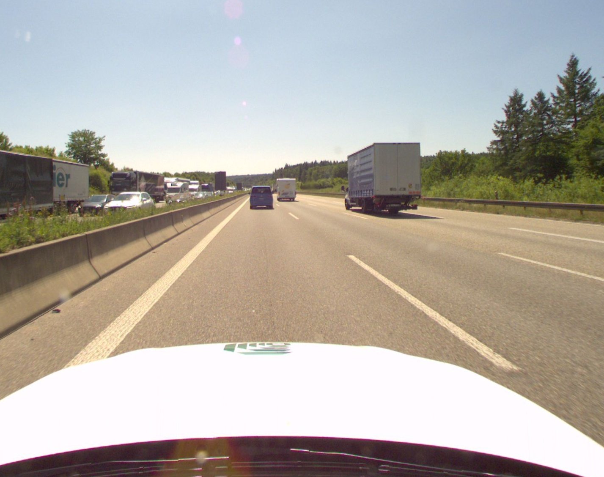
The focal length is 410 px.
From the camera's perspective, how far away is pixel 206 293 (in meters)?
6.08

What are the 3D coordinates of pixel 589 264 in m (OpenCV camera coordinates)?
(5.49, 0.43, 8.86)

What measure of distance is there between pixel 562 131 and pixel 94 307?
280 ft

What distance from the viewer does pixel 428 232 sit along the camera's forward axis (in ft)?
48.6

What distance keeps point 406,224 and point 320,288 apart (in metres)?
12.3

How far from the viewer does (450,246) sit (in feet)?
38.6

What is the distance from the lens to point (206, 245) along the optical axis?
1127cm

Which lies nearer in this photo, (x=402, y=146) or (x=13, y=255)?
(x=13, y=255)

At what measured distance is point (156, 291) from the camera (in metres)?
6.12

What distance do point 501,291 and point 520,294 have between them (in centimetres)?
22

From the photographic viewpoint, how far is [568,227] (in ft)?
56.0

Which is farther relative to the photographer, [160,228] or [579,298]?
[160,228]

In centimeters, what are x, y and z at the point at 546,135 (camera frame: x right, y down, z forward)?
(4168, -1799, 7525)

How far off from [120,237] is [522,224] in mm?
16122

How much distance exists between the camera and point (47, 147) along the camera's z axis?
226 feet

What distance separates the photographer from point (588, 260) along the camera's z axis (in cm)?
940

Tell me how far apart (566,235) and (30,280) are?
48.4ft

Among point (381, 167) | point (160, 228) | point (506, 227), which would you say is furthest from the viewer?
point (381, 167)

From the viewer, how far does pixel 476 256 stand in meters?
9.93

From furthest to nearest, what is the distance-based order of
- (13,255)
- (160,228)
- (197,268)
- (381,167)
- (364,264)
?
(381,167), (160,228), (364,264), (197,268), (13,255)

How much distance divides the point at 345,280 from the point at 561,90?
8430 centimetres

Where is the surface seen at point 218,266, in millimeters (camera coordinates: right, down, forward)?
(-1722, 543, 8206)

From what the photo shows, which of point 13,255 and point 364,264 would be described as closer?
point 13,255
